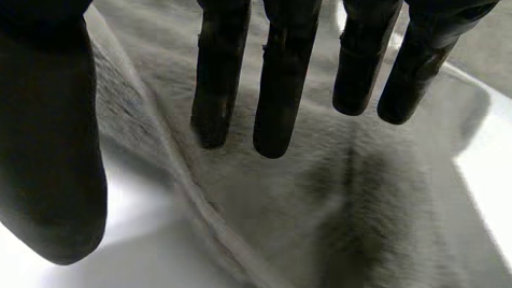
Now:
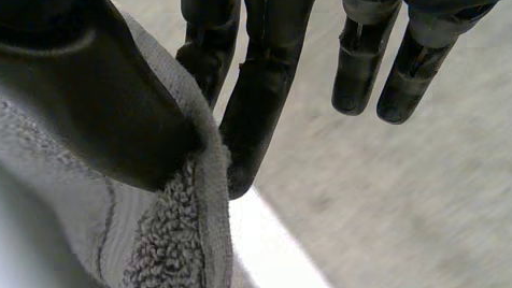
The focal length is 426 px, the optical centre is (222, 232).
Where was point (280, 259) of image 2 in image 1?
out of view
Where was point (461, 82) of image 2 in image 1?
out of view
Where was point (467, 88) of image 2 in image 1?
out of view
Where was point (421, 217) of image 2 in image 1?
out of view
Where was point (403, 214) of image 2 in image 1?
out of view
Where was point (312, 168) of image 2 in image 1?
out of view
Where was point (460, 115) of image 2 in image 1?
out of view
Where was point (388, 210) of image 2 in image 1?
out of view
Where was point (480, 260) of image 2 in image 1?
out of view
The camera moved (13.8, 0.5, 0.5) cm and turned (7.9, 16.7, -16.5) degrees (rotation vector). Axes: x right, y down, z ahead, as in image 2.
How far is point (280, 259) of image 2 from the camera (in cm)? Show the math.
In image 1: out of view, so can't triangulate
Estimated depth ≈ 59.8 cm
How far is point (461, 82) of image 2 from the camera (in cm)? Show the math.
In image 1: out of view, so can't triangulate
Estimated depth ≈ 55.8 cm
